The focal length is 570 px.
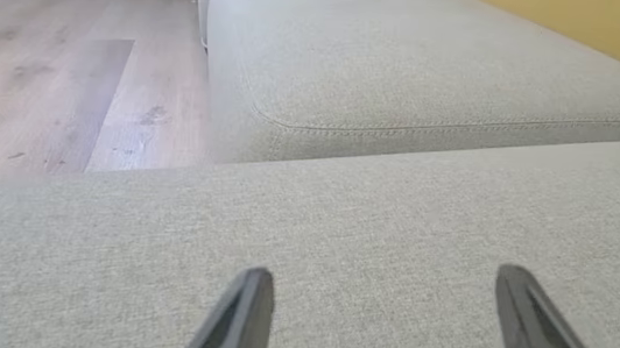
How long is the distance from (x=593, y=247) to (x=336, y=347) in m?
0.136

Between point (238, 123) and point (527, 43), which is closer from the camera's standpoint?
point (238, 123)

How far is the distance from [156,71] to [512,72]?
1423mm

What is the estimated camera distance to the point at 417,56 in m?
0.658

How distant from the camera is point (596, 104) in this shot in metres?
0.595

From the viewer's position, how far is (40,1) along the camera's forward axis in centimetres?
281.4

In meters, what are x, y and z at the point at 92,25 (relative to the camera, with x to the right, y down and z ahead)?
(-0.843, -0.579, 2.429)

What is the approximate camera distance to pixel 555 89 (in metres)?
0.607

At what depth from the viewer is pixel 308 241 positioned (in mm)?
254

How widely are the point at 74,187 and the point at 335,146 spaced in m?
0.259

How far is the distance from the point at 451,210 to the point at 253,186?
0.361 ft

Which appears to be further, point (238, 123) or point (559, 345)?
point (238, 123)

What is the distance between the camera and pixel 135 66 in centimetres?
190.2

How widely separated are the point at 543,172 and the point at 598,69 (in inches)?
17.15

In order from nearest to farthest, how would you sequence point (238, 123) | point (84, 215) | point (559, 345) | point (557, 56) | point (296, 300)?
point (559, 345), point (296, 300), point (84, 215), point (238, 123), point (557, 56)

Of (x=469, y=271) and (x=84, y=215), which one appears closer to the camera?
(x=469, y=271)

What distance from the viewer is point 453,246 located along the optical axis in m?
0.248

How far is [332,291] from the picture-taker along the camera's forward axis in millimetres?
219

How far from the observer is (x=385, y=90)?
58.3 cm

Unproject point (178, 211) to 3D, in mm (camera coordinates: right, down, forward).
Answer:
(-63, 19, 289)

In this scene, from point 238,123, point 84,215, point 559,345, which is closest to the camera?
point 559,345

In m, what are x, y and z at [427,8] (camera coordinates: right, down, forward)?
(0.192, -0.268, 0.944)

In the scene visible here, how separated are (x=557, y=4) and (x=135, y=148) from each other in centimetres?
91.4
